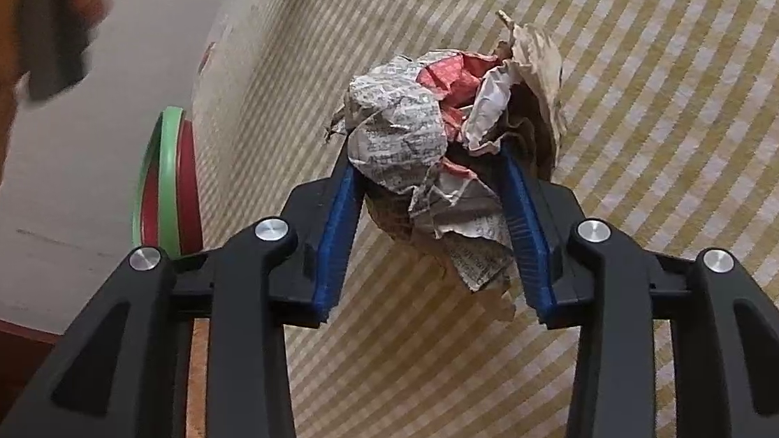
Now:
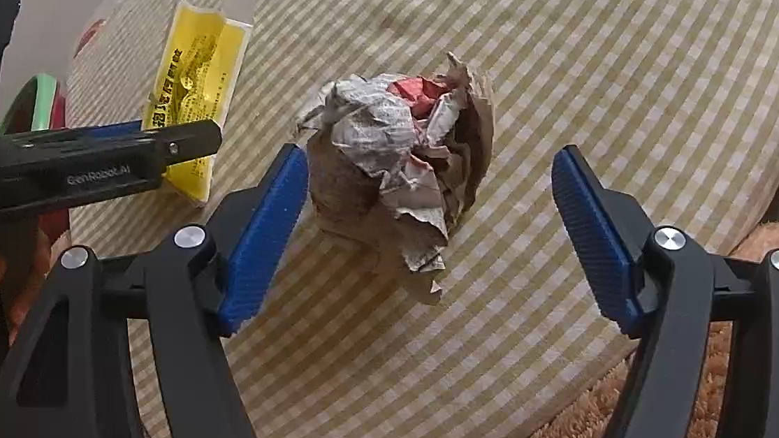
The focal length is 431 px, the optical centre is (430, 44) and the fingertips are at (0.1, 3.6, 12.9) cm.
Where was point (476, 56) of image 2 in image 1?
[545, 4]
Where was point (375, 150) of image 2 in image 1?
[397, 164]
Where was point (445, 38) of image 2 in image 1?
out of view
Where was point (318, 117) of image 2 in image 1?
[342, 122]
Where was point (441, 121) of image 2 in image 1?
[485, 108]
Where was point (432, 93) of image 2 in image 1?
[479, 70]
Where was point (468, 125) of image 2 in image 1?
[529, 100]
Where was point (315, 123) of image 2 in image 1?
[341, 128]
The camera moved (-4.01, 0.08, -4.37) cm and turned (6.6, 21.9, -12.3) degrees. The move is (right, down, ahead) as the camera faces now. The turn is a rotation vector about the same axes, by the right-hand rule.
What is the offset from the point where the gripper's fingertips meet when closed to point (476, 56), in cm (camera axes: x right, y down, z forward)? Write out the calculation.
Same point in image 1: (545, 4)
Lens distortion: small
With the camera's turn undone = (545, 4) rotated by (-6.6, -21.9, 12.3) degrees = (379, 62)
Parallax in x = 379 - 476 = -97 px
Pixels from centre = 379 - 430 = -51 px
Depth = (focal length * move right - pixels from centre * move ahead) / parallax = (431 * (-4.01) - (-51) * (-4.37)) / (-97) = (-1728.31 - 222.87) / (-97) = -1951.18 / (-97) = 20.1 cm
Right of the camera = (x - centre x) * depth / focal length = (476 - 430) * 20.1 / 431 = 2.1 cm
Down from the camera = (y - centre y) * depth / focal length = (56 - 44) * 20.1 / 431 = 0.6 cm
From the fingertips = (right, down, depth) - fingertips = (2.1, 0.6, 20.1) - (0.1, 3.6, 12.9) = (2.0, -3.0, 7.2) cm
Is that point where the fingertips would close? no
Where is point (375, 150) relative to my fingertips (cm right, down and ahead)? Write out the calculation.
Same point in image 1: (397, 164)
Lens distortion: small
With the camera's turn undone = (397, 164) rotated by (-6.6, -21.9, 12.3) degrees = (176, 208)
Parallax in x = 176 - 375 = -199 px
Pixels from centre = 176 - 430 = -254 px
Depth = (focal length * move right - pixels from centre * move ahead) / parallax = (431 * (-4.01) - (-254) * (-4.37)) / (-199) = (-1728.31 - 1109.98) / (-199) = -2838.29 / (-199) = 14.3 cm
Right of the camera = (x - centre x) * depth / focal length = (375 - 430) * 14.3 / 431 = -1.8 cm
Down from the camera = (y - centre y) * depth / focal length = (150 - 44) * 14.3 / 431 = 3.5 cm
From the fingertips = (right, down, depth) - fingertips = (-1.8, 3.5, 14.3) - (0.1, 3.6, 12.9) = (-1.9, -0.1, 1.4) cm
Is that point where the fingertips would close? maybe
